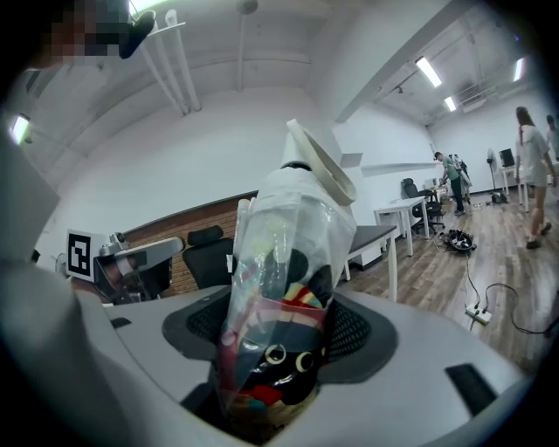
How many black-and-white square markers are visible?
Just one
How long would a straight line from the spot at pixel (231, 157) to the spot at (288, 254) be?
The actual distance between the spot at pixel (231, 157) and the spot at (288, 254) is close to 1.67 meters.
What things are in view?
There is a clear plastic bag with colourful contents, office chairs, white-legged tables, a power strip with a cable, ceiling lights and a few people.
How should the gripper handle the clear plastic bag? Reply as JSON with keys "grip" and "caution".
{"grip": "hold it gently but securely around the filled part", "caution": "avoid tearing or puncturing the thin plastic"}
